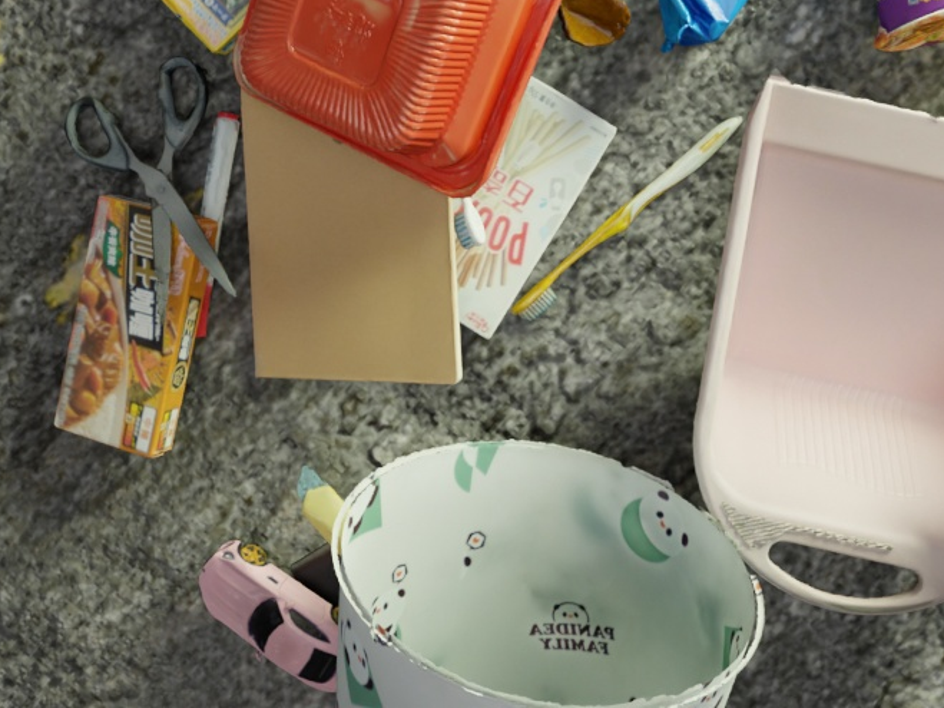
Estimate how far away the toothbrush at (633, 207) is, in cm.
83.6
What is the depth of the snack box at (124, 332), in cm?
83.3
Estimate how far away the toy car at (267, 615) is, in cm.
83.4
